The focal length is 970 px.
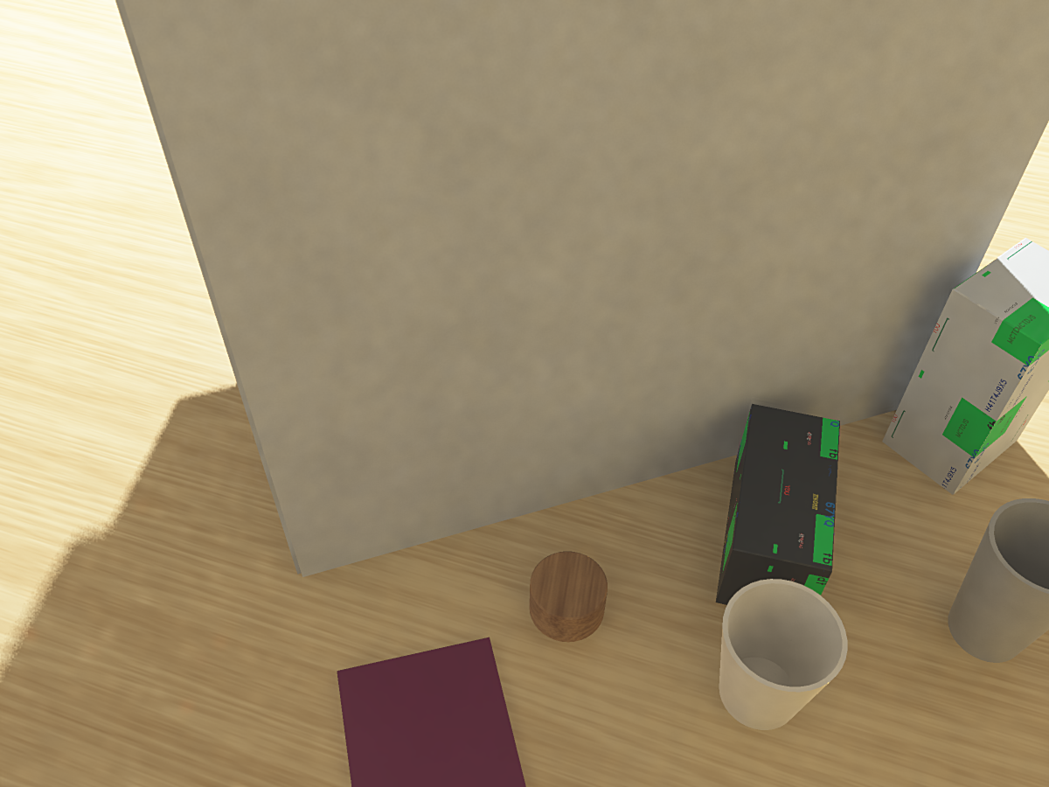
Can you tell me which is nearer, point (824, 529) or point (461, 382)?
point (461, 382)

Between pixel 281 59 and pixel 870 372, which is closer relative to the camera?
pixel 281 59

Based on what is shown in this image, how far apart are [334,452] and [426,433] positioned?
0.190 ft

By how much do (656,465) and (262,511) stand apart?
11.56 inches

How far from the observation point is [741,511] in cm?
63.4

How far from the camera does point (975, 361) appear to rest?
2.144ft

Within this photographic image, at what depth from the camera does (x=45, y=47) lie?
3.752 feet

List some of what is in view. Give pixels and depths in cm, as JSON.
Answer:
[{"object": "cup", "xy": [999, 594], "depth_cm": 58.4}]

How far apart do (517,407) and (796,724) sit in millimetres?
267

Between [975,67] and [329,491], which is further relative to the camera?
[329,491]

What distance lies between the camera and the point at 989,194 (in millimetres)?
622

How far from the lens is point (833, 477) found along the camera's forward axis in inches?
25.72

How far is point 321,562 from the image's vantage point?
2.204 feet

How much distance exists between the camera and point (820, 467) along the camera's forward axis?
2.162ft

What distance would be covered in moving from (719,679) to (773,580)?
7.7 centimetres

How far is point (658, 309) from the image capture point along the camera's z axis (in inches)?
23.43

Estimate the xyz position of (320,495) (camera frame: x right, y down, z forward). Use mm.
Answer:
(-130, 65, 617)

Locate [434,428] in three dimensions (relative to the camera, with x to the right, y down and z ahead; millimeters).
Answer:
(-57, 22, 606)
